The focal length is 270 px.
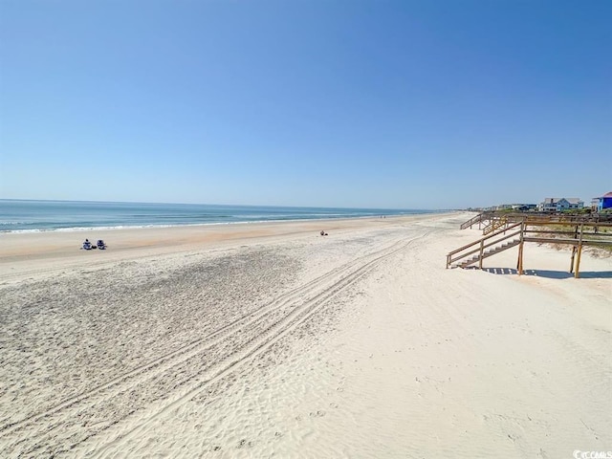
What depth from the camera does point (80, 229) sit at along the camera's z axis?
30.6 m

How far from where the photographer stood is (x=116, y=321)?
24.4 feet

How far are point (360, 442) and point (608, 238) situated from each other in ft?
83.0

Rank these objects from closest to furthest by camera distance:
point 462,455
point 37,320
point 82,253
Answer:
point 462,455, point 37,320, point 82,253

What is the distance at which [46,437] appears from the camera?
12.5 feet

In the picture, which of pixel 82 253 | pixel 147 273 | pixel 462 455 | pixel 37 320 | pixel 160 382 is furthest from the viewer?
pixel 82 253

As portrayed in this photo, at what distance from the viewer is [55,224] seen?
118ft

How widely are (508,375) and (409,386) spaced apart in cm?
204

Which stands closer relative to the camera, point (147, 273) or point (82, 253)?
point (147, 273)

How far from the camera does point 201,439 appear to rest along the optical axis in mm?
3734

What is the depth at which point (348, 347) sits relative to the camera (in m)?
6.20

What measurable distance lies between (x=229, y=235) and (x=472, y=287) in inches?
952

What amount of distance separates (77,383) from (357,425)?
4991mm

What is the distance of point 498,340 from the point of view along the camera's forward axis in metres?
6.45

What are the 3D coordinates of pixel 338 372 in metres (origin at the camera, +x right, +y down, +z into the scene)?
(0.62, 2.79, 5.25)

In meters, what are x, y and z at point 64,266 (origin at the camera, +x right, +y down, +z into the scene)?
(-12.01, 1.83, 13.40)

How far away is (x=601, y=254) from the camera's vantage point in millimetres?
15633

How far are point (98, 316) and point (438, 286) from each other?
11689 millimetres

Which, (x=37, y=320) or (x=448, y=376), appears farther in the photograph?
(x=37, y=320)

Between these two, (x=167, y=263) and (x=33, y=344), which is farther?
(x=167, y=263)

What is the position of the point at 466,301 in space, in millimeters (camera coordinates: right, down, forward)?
(5386, 2428, 9055)

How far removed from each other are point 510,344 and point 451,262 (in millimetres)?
8503

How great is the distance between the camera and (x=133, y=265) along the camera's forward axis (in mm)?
13969
